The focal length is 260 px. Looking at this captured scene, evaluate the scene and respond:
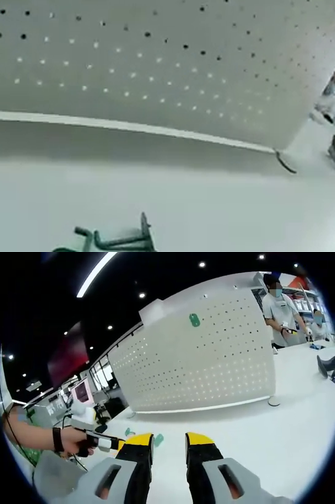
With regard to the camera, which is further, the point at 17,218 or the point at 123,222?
the point at 123,222

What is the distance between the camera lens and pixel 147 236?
0.18m

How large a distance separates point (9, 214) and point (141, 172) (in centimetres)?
14.5

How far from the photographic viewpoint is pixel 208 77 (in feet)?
1.14

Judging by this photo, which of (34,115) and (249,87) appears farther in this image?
(249,87)

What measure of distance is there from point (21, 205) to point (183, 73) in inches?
9.48

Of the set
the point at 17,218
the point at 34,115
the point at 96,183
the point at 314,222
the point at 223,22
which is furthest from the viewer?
the point at 314,222

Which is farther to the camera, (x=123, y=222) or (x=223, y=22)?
(x=223, y=22)

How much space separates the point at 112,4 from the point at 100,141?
0.16 meters

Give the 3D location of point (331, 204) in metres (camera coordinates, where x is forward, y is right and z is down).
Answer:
(0.443, 0.346, 0.136)

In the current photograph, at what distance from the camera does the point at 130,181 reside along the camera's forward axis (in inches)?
10.06

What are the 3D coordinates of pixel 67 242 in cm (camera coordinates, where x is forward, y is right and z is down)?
(16.5, -7.3, 8.3)

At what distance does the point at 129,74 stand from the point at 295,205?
0.31m

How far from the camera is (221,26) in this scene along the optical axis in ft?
1.01

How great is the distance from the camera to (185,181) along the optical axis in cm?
29.4

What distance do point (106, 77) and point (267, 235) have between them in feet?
0.86

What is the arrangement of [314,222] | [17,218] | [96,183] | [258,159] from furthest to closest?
[258,159] > [314,222] > [96,183] > [17,218]

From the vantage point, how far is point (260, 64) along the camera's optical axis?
1.194ft

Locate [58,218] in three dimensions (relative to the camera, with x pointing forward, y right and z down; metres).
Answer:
(0.181, -0.085, 0.070)

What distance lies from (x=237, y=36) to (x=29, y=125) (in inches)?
11.01

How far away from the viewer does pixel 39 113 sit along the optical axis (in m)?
0.28

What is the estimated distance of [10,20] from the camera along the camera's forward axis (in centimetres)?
21.1

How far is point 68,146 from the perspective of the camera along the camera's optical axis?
263 mm
